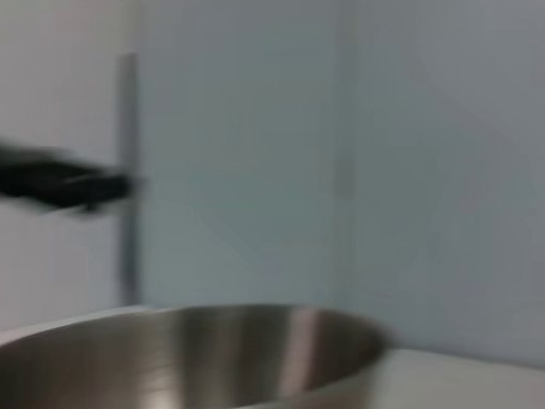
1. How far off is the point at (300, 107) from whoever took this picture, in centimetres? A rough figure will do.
77 cm
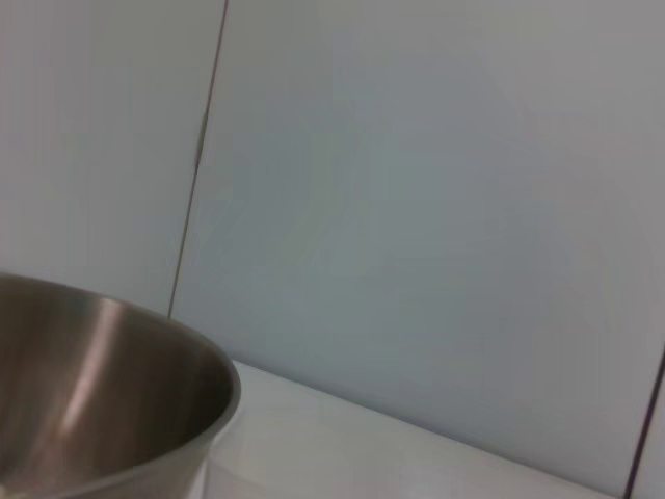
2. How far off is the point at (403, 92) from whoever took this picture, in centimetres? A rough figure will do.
50 cm
